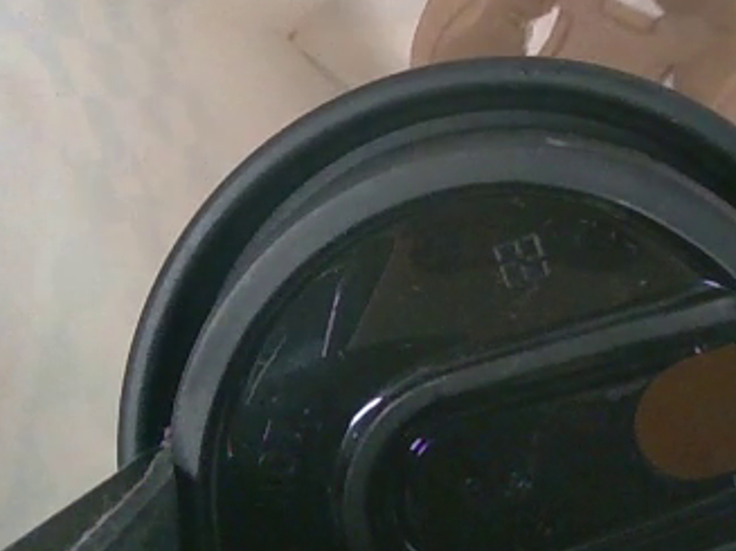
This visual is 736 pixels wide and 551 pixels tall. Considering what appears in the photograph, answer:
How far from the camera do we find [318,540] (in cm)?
9.3

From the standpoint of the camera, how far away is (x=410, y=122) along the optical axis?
0.097 meters

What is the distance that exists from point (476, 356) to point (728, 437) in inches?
1.07

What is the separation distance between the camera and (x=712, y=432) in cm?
8.8

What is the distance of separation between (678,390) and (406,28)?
24.0 cm

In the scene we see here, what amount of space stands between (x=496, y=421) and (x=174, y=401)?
0.036 m

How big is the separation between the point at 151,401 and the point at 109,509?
0.058 ft

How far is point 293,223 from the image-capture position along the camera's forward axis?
8.8cm

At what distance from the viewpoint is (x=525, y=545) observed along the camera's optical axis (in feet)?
0.308

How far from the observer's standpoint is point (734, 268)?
0.082 m

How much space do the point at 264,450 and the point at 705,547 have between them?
0.149 feet

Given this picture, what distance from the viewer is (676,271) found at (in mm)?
86

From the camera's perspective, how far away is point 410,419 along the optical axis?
90 mm

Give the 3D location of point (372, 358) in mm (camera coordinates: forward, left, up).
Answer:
(91, -1, -8)

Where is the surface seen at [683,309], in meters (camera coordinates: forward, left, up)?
(0.085, -0.031, -0.003)

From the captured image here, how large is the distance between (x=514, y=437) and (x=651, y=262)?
0.023m

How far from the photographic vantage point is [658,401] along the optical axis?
0.292ft

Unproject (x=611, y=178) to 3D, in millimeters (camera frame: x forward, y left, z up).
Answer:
(83, -24, 9)
